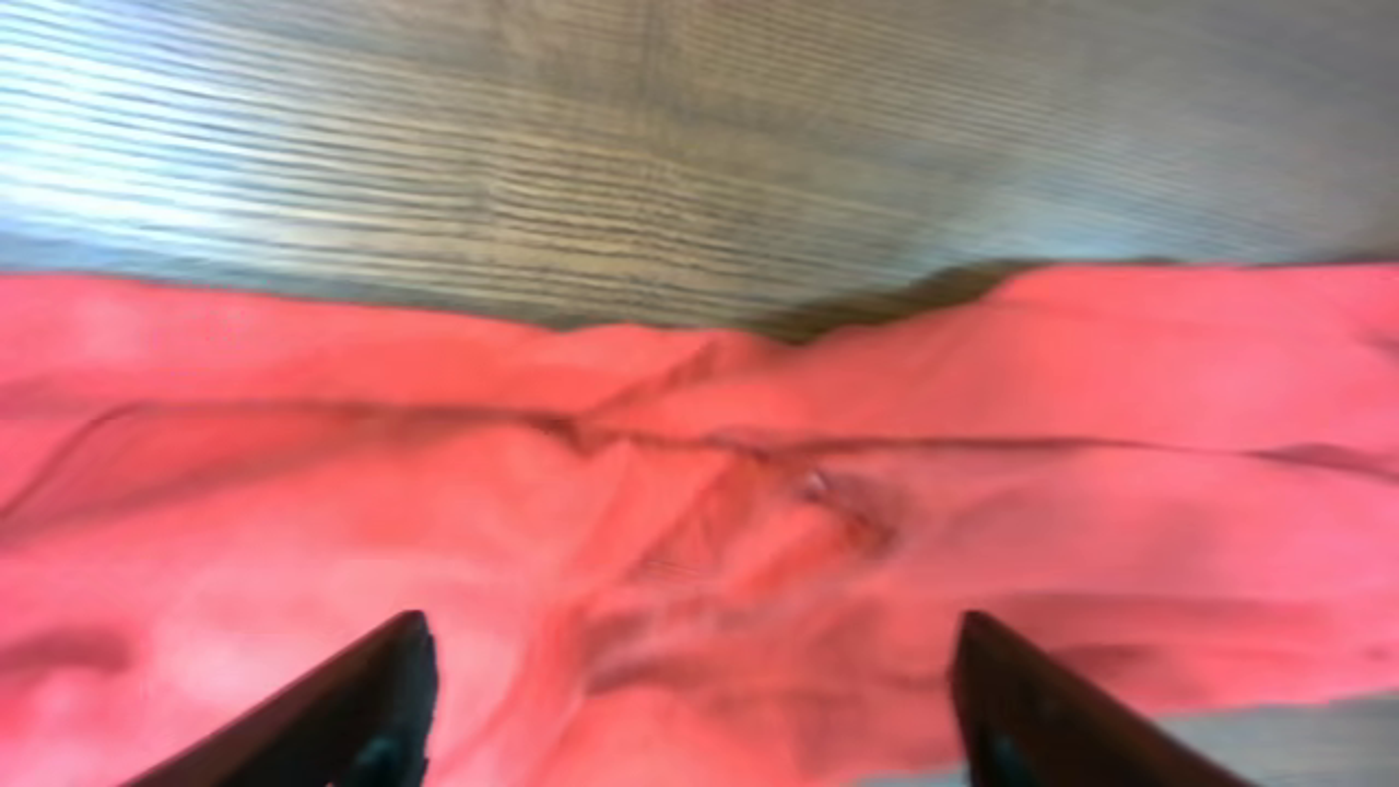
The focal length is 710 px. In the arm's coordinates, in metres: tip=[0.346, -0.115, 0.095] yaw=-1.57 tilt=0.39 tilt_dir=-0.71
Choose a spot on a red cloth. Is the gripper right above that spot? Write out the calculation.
Red cloth: pixel (691, 521)
Going straight down, the gripper lands at: (604, 469)
Offset right in the image ≈ 0.025 m
Offset up in the image ≈ -0.017 m
Image right, in the arm's axes = (cos(yaw), sin(yaw)) = (cos(-1.57), sin(-1.57)) = (0.001, -1.000)
Image up, in the arm's axes = (-sin(yaw), cos(yaw)) = (1.000, 0.001)
Move = offset right × image right + offset up × image up = 0.025 × (0.001, -1.000) + (-0.017) × (1.000, 0.001) = (-0.017, -0.025) m
Target = tip + move = (0.346, -0.115) + (-0.017, -0.025) = (0.329, -0.140) m
Distance to move = √((-0.017)² + (-0.025)²) = 0.030 m
Lined up (within 0.02 m)? 0.030 ≥ 0.02, so no
